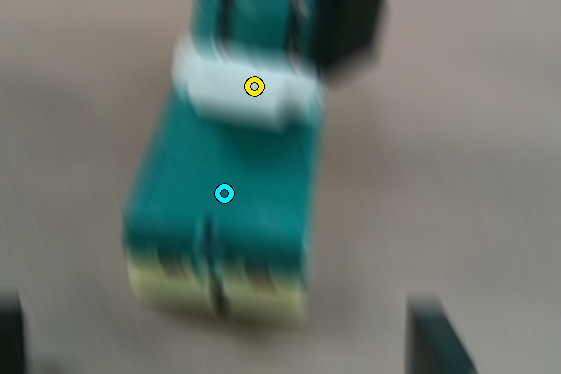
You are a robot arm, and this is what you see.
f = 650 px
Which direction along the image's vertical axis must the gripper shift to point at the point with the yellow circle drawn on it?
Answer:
Up
